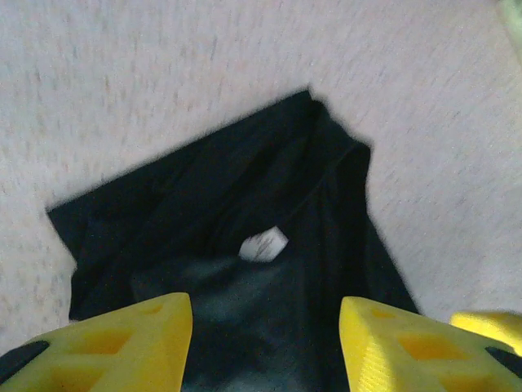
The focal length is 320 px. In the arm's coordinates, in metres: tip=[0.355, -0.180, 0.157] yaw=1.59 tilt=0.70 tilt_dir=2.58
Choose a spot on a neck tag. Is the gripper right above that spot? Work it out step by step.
Neck tag: at (264, 244)
Where the gripper would land: (183, 264)
Error right in the picture ≈ 0.061 m
Error up in the picture ≈ 0.012 m
Picture right, in the arm's axes = (cos(yaw), sin(yaw)) = (cos(1.59), sin(1.59)) = (-0.019, 1.000)
Picture up, in the arm's axes = (-sin(yaw), cos(yaw)) = (-1.000, -0.019)
Move = error right · picture right + error up · picture up = 0.061 · (-0.019, 1.000) + 0.012 · (-1.000, -0.019) = (-0.013, 0.061) m
New position = tip + move = (0.355, -0.180) + (-0.013, 0.061) = (0.342, -0.119) m
Distance to move = √((-0.013)² + 0.061²) = 0.062 m
Lined up (within 0.02 m)? 0.062 ≥ 0.02, so no
